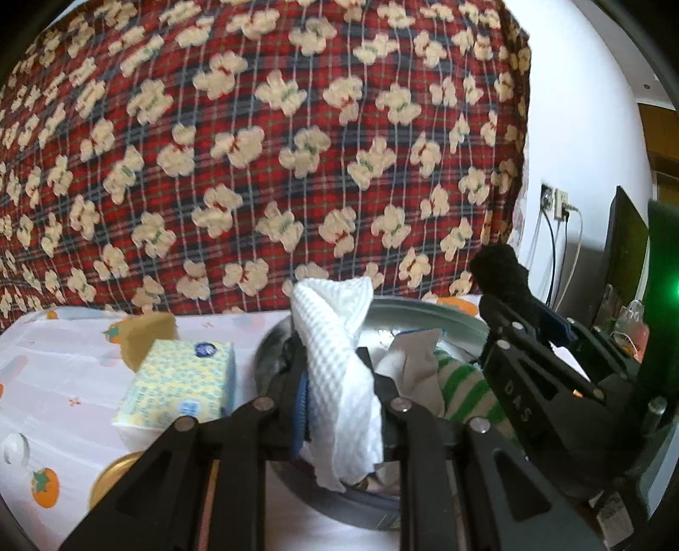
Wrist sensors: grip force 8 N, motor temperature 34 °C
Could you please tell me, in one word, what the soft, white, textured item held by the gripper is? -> Cloth
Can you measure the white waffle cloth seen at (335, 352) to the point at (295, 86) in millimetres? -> 372
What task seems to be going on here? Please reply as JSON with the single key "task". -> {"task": "moving a white cloth into or out of a round metal bowl"}
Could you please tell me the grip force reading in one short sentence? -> The grip force reading is 8 N.
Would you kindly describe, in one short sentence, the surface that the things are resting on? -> They are on a table with a pale cover printed with orange fruit.
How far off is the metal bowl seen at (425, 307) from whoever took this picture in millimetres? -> 327
